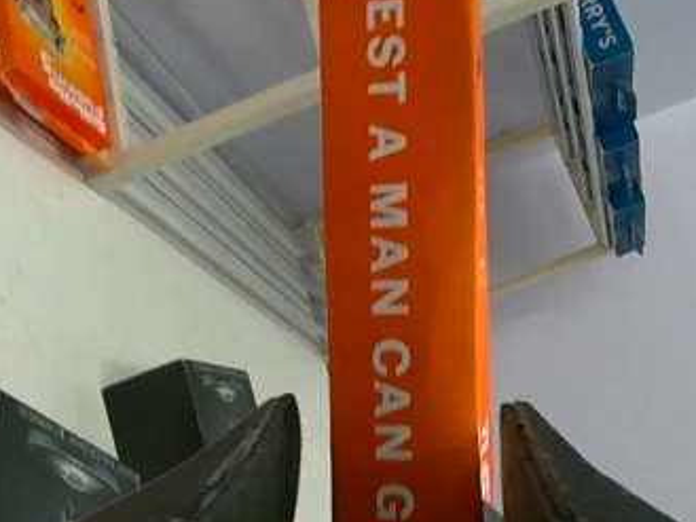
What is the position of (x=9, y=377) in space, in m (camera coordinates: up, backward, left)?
(-0.059, -0.433, 0.169)

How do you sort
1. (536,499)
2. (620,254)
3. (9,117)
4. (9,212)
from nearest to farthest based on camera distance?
1. (536,499)
2. (9,212)
3. (9,117)
4. (620,254)

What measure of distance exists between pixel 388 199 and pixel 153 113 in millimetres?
624

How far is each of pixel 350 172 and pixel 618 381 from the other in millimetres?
849

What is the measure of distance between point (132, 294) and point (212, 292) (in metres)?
0.147

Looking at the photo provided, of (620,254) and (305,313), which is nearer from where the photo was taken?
(620,254)

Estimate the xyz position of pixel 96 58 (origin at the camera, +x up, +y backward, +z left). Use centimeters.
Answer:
(14.5, -62.8, 17.9)

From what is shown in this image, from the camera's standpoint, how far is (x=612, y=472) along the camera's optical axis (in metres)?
0.874

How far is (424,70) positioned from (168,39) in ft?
2.203

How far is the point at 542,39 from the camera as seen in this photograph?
76.7 centimetres

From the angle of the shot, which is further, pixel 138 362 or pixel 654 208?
pixel 654 208

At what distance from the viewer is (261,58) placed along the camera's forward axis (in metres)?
0.805

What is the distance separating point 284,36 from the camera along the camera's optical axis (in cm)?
78.6

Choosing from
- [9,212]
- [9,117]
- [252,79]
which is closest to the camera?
[9,212]

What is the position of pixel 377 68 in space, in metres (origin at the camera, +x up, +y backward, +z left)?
(0.030, -0.131, -0.005)

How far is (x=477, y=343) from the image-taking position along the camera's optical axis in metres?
0.127

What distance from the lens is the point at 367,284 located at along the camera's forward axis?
0.427 ft

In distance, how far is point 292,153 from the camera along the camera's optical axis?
0.941 metres

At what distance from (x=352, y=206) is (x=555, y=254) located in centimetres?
89.5

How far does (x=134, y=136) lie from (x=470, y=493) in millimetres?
563

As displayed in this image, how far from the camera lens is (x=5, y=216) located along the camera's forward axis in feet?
1.598

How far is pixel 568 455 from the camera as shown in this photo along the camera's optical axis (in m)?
0.110

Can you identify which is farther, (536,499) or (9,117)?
(9,117)
